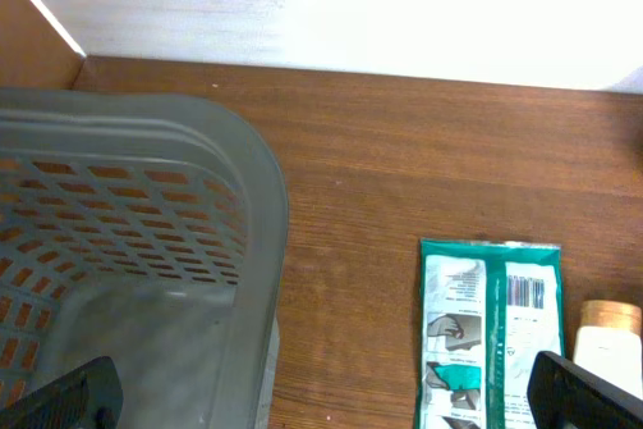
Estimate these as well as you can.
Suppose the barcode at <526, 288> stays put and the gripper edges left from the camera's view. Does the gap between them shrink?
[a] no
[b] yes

[a]

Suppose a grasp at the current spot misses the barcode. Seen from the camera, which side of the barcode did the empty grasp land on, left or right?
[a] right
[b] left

[b]

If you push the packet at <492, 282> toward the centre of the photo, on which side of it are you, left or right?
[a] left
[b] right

[b]

